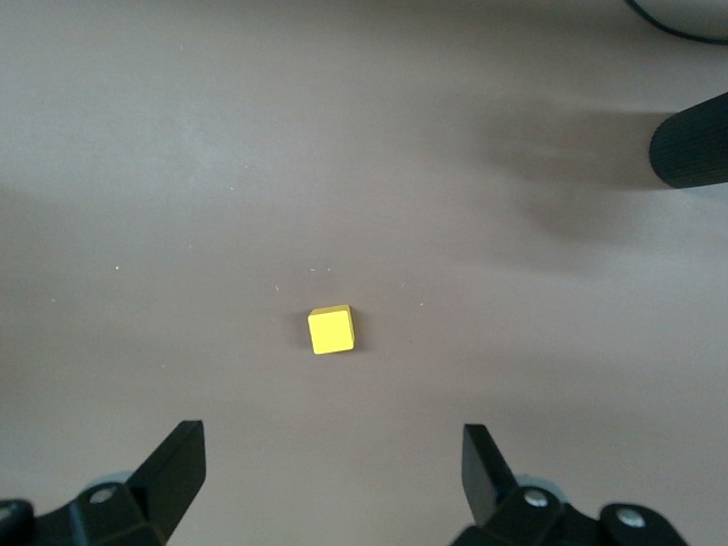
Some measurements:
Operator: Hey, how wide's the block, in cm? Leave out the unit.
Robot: 5.5
